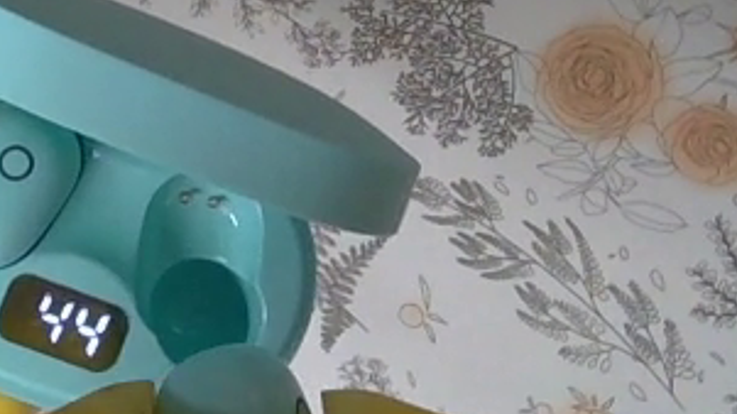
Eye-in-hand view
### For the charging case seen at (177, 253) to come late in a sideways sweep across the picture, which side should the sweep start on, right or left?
Right.

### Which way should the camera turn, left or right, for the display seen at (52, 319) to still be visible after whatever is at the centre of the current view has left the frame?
Left.

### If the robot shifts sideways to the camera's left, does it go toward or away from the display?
Toward.

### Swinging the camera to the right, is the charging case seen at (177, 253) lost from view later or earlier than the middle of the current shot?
Earlier.

